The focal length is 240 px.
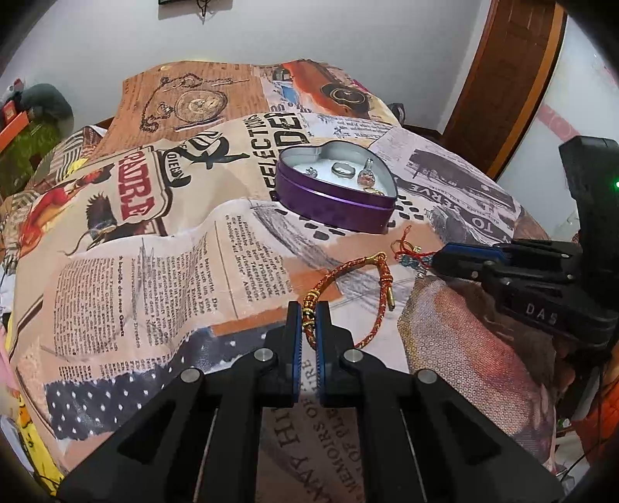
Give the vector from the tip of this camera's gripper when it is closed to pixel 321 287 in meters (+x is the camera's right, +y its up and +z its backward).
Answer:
(0.007, 0.013, -0.003)

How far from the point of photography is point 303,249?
6.07 inches

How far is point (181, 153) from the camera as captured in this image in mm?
244

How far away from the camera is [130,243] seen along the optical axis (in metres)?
0.15

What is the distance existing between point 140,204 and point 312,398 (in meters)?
0.22

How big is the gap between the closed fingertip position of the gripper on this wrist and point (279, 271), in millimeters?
29

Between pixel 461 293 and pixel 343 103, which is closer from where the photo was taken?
pixel 461 293

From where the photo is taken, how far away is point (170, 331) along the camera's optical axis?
4.77 inches

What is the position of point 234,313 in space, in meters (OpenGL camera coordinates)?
(-0.039, -0.033, -0.116)

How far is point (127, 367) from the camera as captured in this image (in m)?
0.10

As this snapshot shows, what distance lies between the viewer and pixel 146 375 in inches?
3.91

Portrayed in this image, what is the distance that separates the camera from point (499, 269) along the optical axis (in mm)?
109

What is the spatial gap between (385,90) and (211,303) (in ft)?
6.17

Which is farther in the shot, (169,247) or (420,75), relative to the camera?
(420,75)

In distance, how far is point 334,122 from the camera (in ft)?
0.98

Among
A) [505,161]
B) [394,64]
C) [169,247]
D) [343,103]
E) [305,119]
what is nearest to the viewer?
[169,247]

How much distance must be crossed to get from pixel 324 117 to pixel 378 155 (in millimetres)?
99

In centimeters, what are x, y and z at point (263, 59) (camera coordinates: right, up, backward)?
(-27.1, 110.8, -104.1)

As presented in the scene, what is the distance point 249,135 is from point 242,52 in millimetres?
1258

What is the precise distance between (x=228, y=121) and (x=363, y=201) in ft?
0.93

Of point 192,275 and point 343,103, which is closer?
point 192,275

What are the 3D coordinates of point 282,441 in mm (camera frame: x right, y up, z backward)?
(-12, -82, -76)

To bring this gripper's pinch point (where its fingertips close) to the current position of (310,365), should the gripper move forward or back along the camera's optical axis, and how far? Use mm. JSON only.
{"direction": "back", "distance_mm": 27}

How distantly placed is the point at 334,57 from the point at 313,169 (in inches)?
58.69

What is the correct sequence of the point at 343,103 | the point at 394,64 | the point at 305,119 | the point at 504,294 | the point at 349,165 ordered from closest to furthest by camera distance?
the point at 504,294, the point at 349,165, the point at 305,119, the point at 343,103, the point at 394,64

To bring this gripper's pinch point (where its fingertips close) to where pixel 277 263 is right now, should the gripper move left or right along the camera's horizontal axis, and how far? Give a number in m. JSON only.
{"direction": "left", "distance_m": 0.019}

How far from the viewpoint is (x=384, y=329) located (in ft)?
0.39
